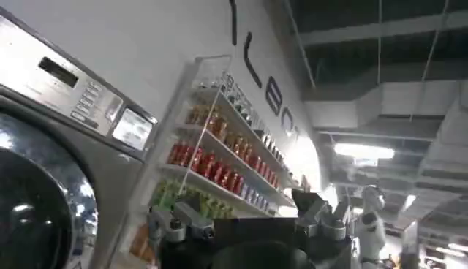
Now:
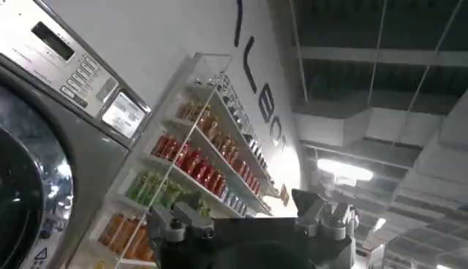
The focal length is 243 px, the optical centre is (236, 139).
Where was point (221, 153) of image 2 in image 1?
[235, 152]
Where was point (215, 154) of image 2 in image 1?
[229, 154]
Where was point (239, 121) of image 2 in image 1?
[248, 118]
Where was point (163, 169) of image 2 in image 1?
[180, 175]
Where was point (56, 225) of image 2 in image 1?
[87, 241]
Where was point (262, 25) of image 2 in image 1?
[258, 19]
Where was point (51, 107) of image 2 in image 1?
[65, 133]
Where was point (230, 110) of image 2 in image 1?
[238, 109]
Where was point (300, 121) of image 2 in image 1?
[311, 109]
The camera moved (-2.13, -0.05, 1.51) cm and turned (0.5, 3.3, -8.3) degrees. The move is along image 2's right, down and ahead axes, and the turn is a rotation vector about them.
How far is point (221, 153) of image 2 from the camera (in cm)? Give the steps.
Match in image 1: (235, 152)
Lens distortion: small
Corrected for the turn = (235, 152) rotated by (-0.5, -3.3, 8.3) degrees = (219, 153)
Parallax in x = 219 − 221 = -2 px, too small to triangulate
Depth ≈ 223.7 cm
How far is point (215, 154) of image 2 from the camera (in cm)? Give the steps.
Match in image 1: (229, 154)
Lens distortion: small
Corrected for the turn = (229, 154) rotated by (-0.5, -3.3, 8.3) degrees = (213, 154)
Parallax in x = 213 − 215 = -2 px, too small to triangulate
Depth ≈ 205.5 cm
